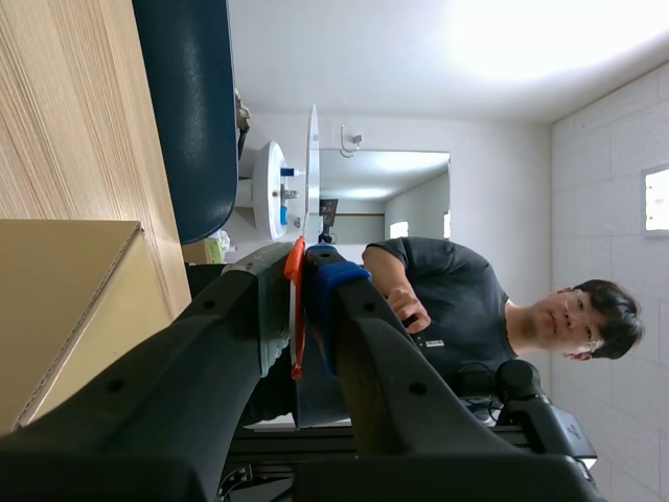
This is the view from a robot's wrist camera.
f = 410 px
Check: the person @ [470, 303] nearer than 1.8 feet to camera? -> No
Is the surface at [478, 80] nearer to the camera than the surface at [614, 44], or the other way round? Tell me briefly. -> Going with the surface at [614, 44].
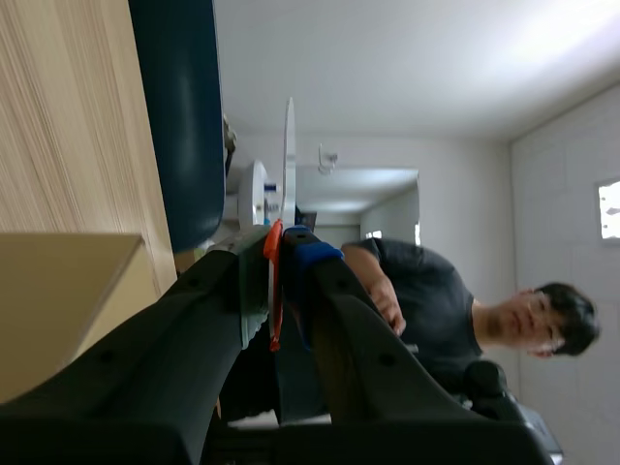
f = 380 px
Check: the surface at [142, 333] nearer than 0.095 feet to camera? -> No
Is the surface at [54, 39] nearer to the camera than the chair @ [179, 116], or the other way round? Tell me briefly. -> Going with the surface at [54, 39].
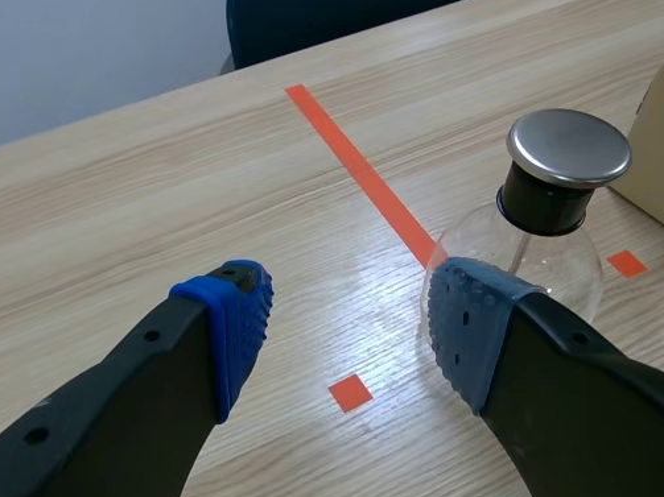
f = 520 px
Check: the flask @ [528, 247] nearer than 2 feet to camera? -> Yes
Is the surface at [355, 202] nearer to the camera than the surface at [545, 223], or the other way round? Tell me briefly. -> Going with the surface at [545, 223].
